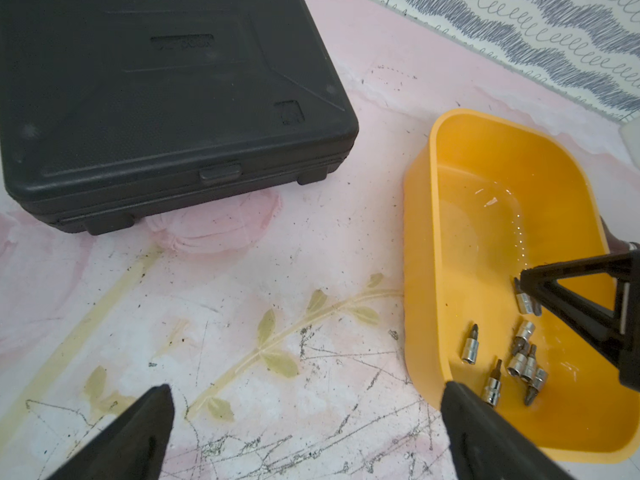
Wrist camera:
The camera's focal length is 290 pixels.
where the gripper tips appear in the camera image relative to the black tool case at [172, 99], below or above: below
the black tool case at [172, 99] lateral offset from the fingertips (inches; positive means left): 4
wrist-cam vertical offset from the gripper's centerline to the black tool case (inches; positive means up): 3
